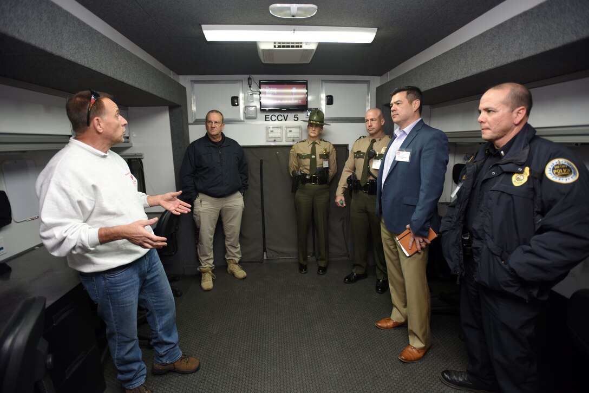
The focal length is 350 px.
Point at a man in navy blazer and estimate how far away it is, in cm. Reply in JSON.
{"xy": [413, 213], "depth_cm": 222.8}
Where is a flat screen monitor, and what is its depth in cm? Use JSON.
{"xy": [283, 95], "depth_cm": 382.8}
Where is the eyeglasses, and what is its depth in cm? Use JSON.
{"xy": [91, 105], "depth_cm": 177.4}
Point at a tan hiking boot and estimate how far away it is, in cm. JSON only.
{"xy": [177, 366], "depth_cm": 225.8}
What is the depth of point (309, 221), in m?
3.710
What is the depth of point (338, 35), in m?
2.566
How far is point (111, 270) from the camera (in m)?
1.840
